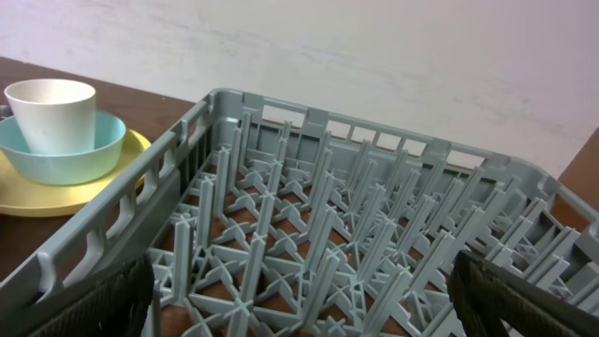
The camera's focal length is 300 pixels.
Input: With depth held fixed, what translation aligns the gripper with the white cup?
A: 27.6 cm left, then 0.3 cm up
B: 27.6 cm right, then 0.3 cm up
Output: A
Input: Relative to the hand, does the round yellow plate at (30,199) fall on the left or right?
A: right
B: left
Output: B
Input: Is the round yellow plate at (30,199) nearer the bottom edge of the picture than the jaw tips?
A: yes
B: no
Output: B
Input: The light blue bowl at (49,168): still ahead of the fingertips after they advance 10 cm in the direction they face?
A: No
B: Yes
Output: B
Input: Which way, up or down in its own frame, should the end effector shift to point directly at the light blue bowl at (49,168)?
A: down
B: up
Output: A
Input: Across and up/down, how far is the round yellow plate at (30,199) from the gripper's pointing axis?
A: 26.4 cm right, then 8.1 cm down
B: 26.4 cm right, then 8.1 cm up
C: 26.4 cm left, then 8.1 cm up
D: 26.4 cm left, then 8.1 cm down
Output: D
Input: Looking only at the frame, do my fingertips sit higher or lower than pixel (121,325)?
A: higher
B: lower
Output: A
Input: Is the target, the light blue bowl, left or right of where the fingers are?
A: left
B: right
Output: A
